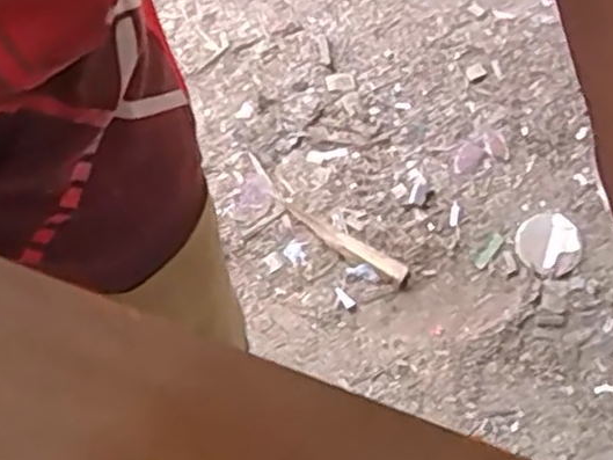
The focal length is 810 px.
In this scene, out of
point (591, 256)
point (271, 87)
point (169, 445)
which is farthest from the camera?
point (271, 87)

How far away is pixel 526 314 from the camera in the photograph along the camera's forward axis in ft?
3.903

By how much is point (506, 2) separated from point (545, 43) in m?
0.113

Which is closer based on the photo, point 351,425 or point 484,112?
point 351,425

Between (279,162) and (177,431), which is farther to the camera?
(279,162)

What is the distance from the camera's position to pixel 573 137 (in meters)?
1.270

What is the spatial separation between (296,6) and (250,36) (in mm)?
103

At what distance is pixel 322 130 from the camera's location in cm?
130.5

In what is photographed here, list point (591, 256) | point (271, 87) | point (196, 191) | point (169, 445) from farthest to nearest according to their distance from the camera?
point (271, 87) → point (591, 256) → point (196, 191) → point (169, 445)

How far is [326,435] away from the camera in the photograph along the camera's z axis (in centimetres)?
27.2

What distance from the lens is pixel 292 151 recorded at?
1301 millimetres

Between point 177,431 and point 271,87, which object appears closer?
point 177,431

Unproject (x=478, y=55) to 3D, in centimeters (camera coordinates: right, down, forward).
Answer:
(28.3, -28.7, 133.9)

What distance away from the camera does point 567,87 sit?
4.301 ft

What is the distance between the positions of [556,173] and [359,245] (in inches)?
12.83

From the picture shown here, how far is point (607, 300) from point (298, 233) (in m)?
0.475

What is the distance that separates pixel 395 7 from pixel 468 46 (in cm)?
15.1

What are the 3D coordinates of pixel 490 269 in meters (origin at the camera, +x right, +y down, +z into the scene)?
(0.279, 0.060, 1.212)

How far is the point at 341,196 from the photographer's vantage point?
4.154 feet

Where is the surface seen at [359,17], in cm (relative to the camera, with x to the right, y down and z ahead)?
(9.2, -36.1, 139.9)

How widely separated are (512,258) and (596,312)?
0.471 ft

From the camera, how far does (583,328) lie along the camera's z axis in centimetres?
117.3

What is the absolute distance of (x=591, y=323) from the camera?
1.171 meters
